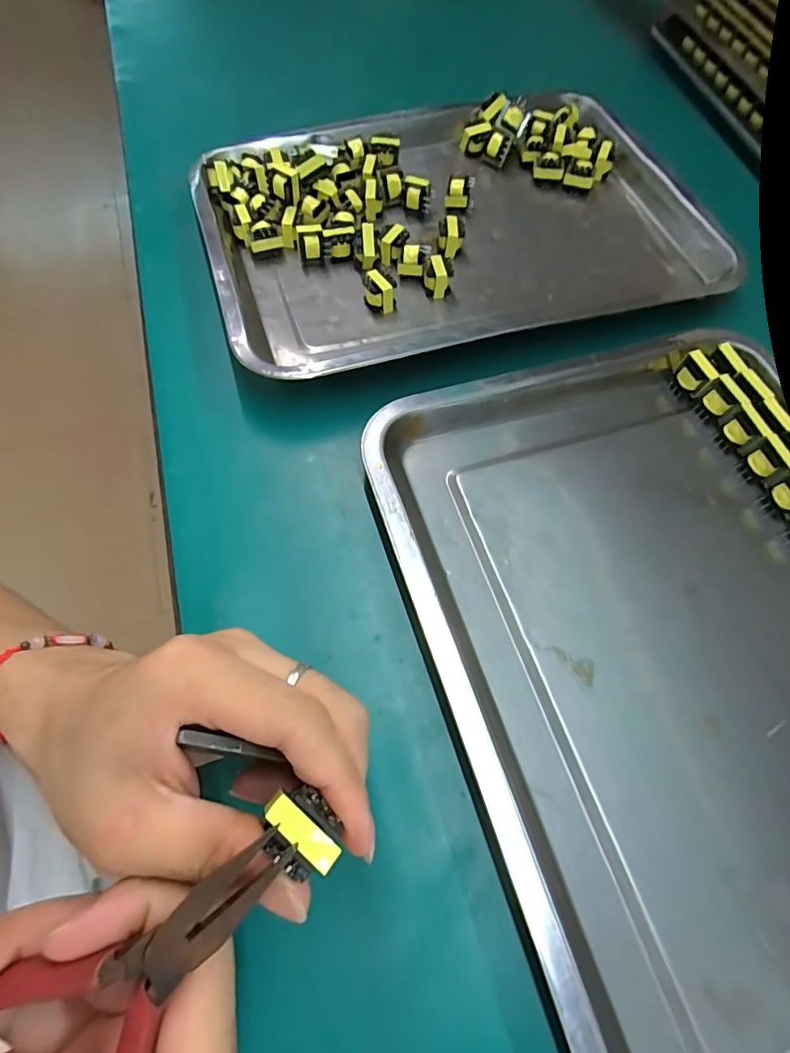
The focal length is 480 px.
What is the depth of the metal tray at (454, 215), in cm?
38.2
